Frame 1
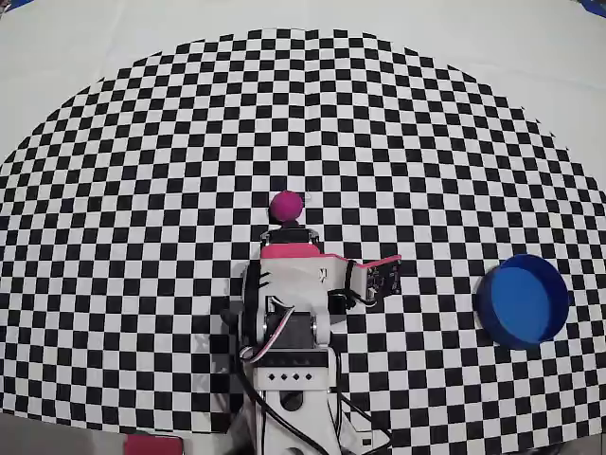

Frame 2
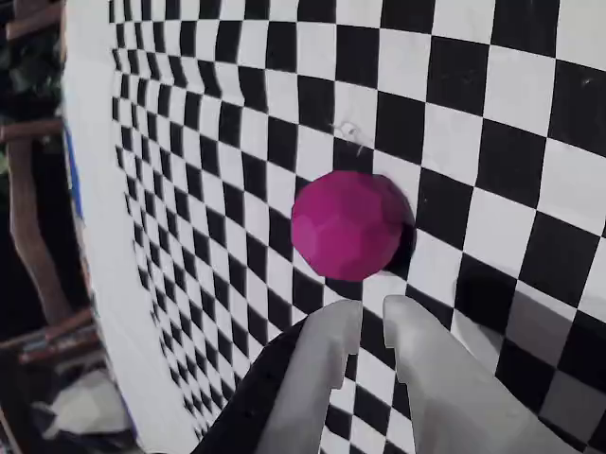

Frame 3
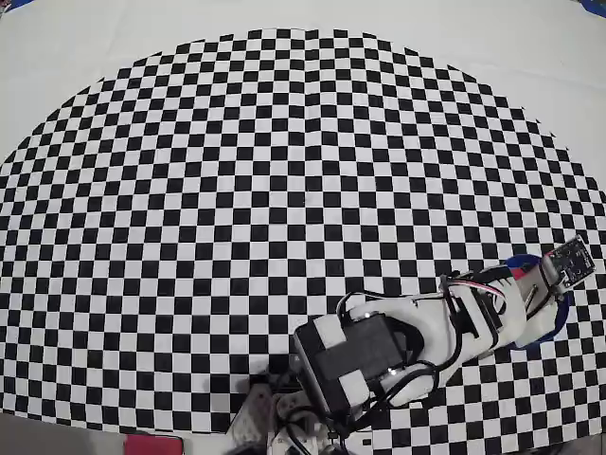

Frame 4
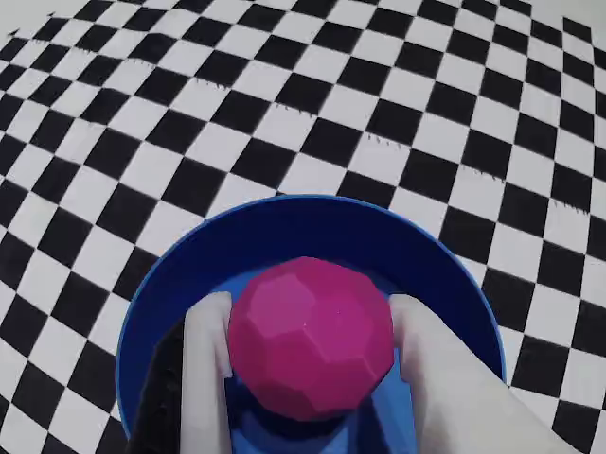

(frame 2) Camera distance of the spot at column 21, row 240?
72.9 cm.
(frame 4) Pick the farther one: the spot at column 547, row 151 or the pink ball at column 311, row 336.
The spot at column 547, row 151.
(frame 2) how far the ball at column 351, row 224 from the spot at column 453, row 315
4.5 cm.
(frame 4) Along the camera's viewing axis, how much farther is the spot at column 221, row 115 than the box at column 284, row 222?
5.0 cm.
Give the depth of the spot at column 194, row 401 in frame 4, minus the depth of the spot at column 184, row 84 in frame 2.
-18.1 cm.
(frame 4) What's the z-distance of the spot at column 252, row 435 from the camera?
14.7 cm.
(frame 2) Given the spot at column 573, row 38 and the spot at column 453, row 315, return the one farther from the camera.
The spot at column 453, row 315.
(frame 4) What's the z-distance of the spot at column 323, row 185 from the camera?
19.1 cm.
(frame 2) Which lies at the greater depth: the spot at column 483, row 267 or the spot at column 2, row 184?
The spot at column 2, row 184.
